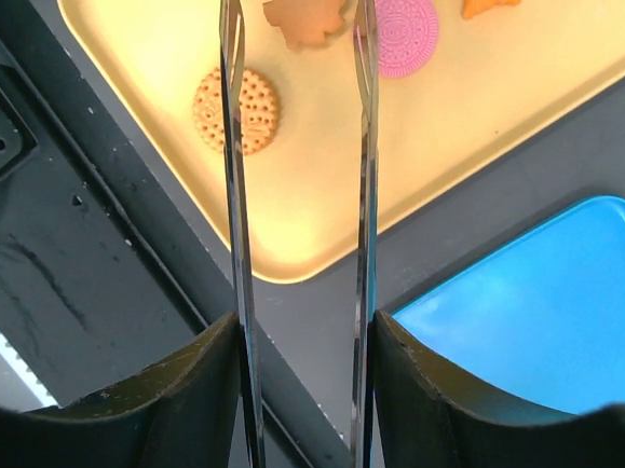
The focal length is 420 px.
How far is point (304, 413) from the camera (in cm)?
30.5
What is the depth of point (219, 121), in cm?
23.4
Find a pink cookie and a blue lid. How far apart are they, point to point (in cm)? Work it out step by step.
Pink cookie: pixel (407, 22), depth: about 22.0 cm
Blue lid: pixel (553, 318), depth: about 26.0 cm
Gap in the image plane: about 18.9 cm
Depth gap = 26.0 - 22.0 = 4.0 cm
Straight-line distance = sqrt(gap in the image plane^2 + depth gap^2) = sqrt(18.9^2 + 4.0^2) = 19.3 cm
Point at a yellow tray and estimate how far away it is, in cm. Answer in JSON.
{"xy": [507, 70], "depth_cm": 22.8}
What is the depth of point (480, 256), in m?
0.255
